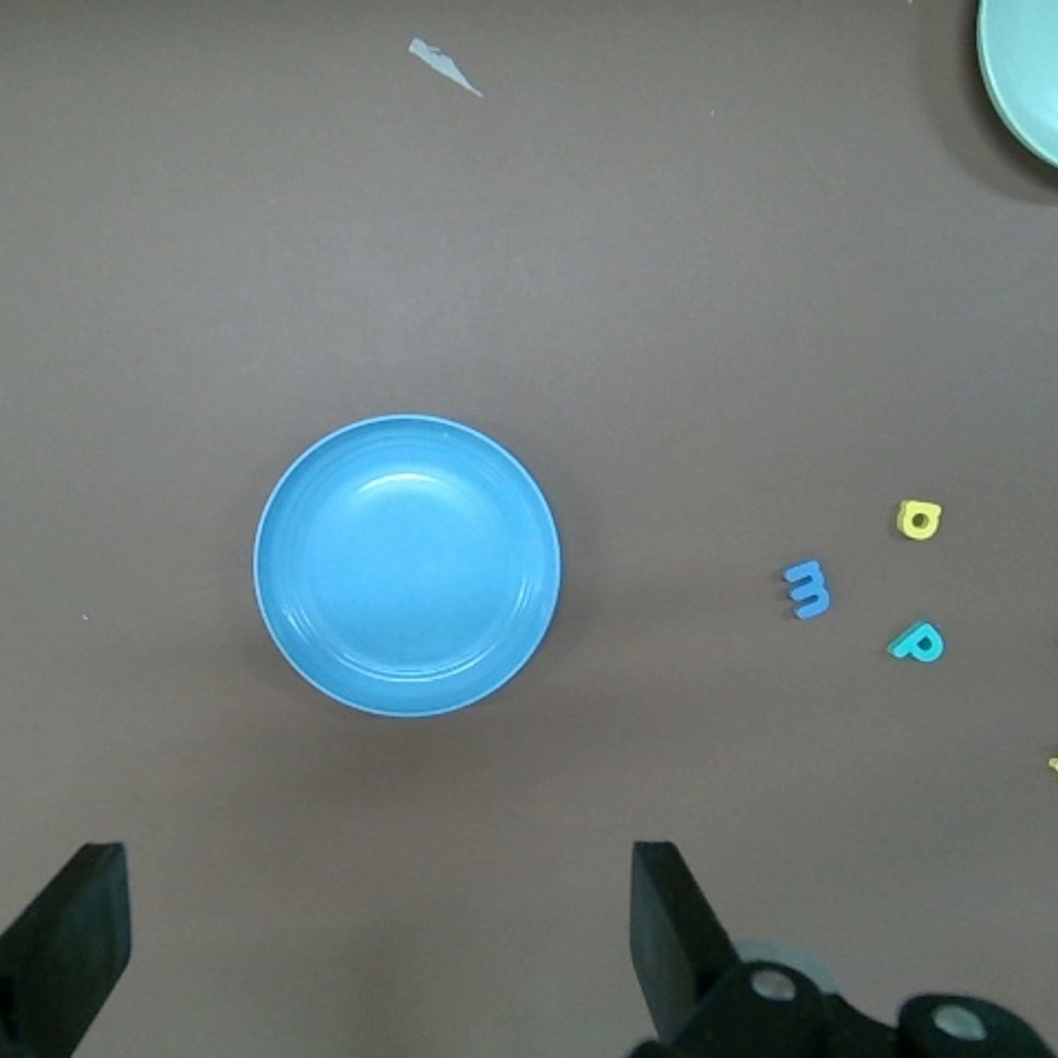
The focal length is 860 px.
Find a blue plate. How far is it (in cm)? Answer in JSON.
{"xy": [408, 560], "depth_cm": 56.8}
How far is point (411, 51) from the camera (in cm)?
53.6
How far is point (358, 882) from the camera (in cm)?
60.2
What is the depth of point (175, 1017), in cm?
61.5
